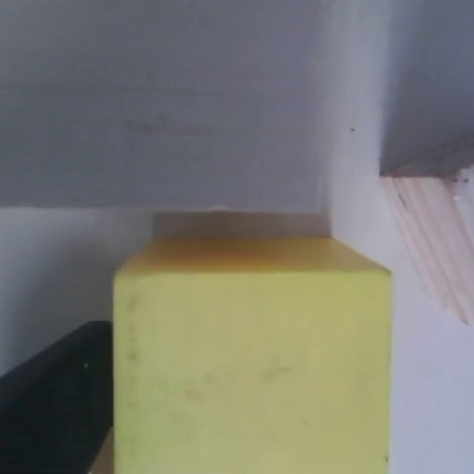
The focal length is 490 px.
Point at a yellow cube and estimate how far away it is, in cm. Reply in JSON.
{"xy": [251, 361], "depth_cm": 10.6}
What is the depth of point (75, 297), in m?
0.156
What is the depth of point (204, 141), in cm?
8.1
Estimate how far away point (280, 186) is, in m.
0.083
